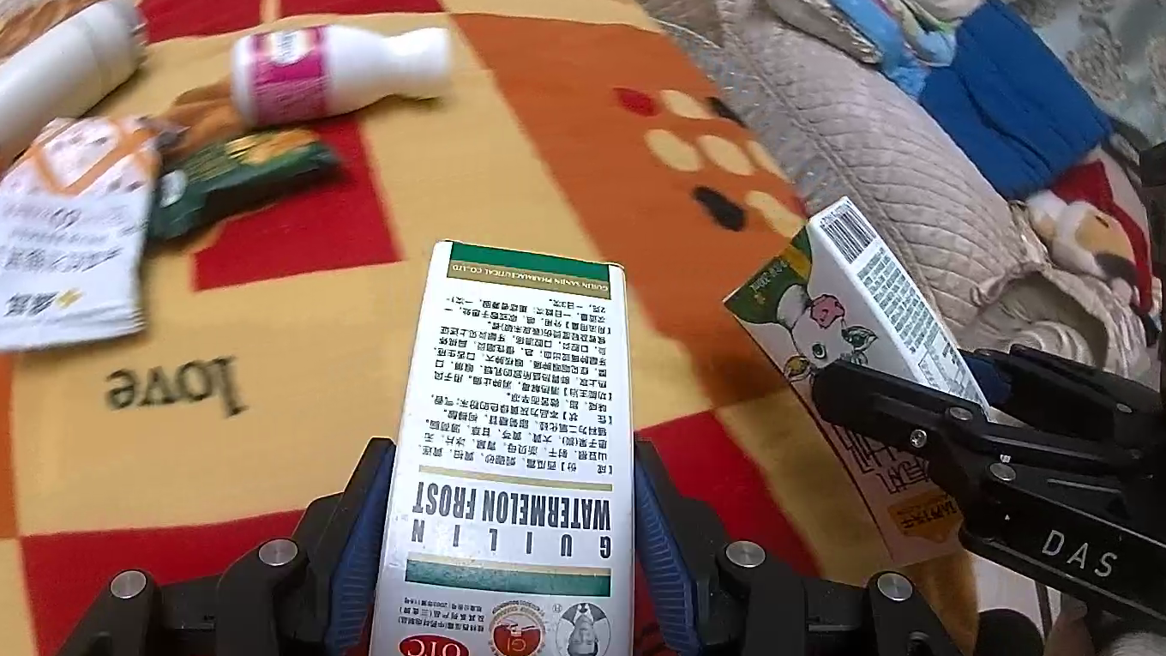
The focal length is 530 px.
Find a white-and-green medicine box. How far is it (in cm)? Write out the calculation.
Position in the image: (518, 444)
Edge pixels: (395, 460), (634, 482)
Apparent size = sqrt((634 - 395)**2 + (482 - 460)**2) = 240 px
Real size ~ 4.9 cm
Depth = focal length * real size / apparent size = 530 * 4.9 / 240 = 10.8 cm
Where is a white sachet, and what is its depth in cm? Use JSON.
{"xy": [68, 230], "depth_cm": 15.8}
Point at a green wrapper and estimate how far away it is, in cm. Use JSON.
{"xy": [235, 178], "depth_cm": 19.2}
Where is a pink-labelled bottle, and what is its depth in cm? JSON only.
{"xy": [338, 71], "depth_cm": 22.1}
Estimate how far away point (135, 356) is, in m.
0.162
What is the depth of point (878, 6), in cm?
73.4
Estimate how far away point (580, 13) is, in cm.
38.0
